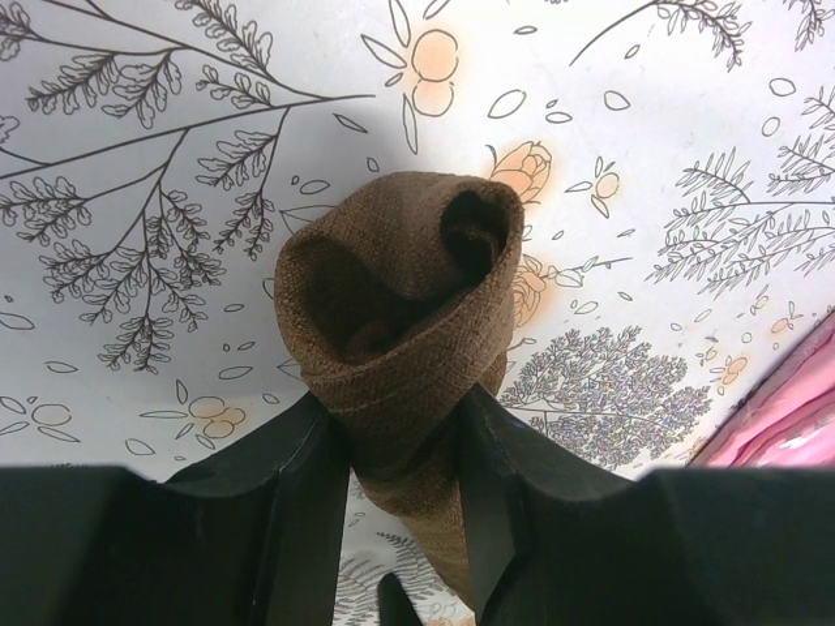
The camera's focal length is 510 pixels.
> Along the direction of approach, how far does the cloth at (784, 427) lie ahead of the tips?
3.8cm.
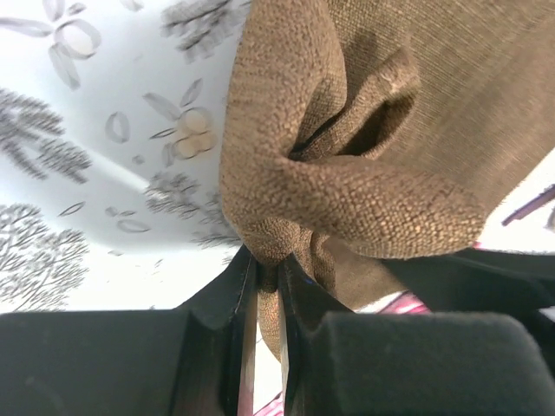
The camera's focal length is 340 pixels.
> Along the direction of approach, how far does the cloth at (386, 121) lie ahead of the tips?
3.2cm.
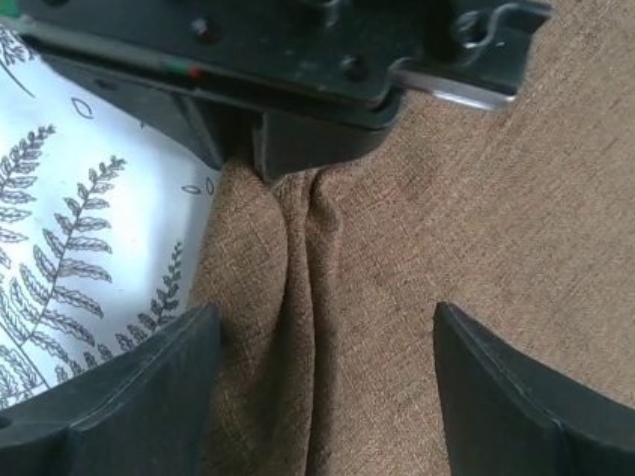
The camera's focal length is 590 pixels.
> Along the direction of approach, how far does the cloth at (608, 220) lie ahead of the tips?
7.4cm.
